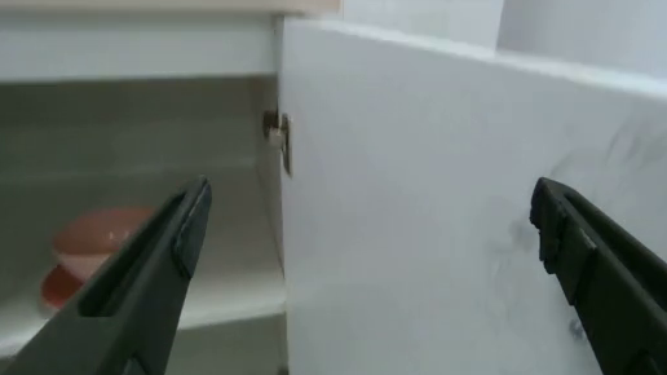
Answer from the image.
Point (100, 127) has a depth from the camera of 796 millimeters.
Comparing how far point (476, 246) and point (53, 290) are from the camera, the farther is point (53, 290).
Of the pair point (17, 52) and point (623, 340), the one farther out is point (17, 52).
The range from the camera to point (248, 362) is 745 millimeters.
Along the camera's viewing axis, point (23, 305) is 513 millimeters out.
